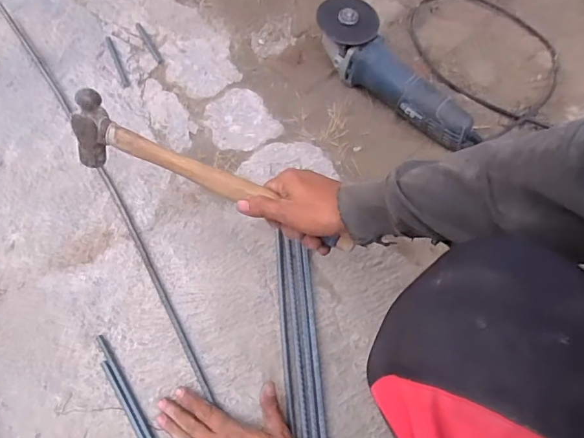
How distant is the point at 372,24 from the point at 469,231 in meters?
0.448

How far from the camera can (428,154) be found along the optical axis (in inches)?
28.91

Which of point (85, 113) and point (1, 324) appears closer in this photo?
point (85, 113)

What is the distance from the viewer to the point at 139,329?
0.600 m

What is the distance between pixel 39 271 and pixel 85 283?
0.071 meters

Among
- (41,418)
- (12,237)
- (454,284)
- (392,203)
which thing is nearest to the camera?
(454,284)

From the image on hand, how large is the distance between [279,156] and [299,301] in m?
0.232

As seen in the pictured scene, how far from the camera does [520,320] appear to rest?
0.208 metres

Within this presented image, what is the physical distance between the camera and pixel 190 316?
23.92 inches

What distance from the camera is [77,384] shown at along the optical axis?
0.567 m

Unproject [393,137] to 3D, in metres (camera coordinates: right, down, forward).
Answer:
(0.158, -0.126, 0.749)

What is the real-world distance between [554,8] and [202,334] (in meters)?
0.855

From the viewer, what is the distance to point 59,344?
23.26 inches

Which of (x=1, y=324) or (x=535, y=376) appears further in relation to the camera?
(x=1, y=324)

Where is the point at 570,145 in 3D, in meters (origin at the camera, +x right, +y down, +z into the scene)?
(0.208, -0.054, 0.364)

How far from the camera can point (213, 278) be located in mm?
633

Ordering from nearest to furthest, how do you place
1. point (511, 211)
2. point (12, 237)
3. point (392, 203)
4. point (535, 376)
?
point (535, 376) → point (511, 211) → point (392, 203) → point (12, 237)

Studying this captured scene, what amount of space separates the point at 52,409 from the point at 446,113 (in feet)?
2.233

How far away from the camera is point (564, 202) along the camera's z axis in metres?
0.342

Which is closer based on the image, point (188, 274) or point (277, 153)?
point (188, 274)

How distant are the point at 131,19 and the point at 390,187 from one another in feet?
2.143

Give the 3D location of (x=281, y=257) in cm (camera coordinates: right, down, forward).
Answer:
(-1.6, 5.6, 64.6)

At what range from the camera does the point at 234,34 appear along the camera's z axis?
84.2cm
